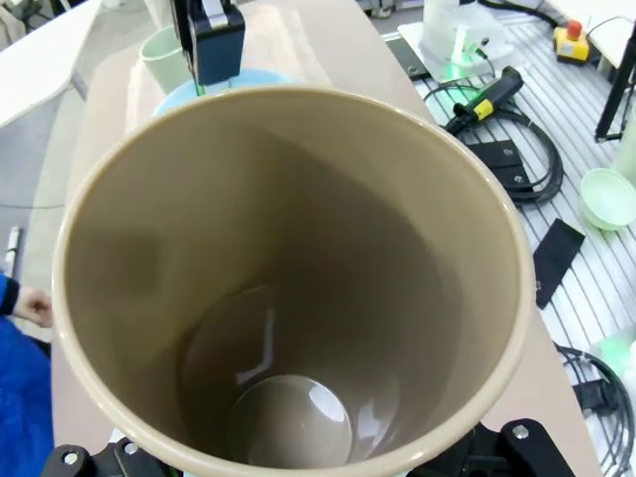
estimated depth of point (402, 1):
2284 mm
lens-to-point (62, 145) distance:
2139 mm
range to point (568, 152):
694 mm
depth diff point (541, 136) - point (620, 295):
171 mm
point (116, 45) or point (595, 222) farther away:
Point (116, 45)
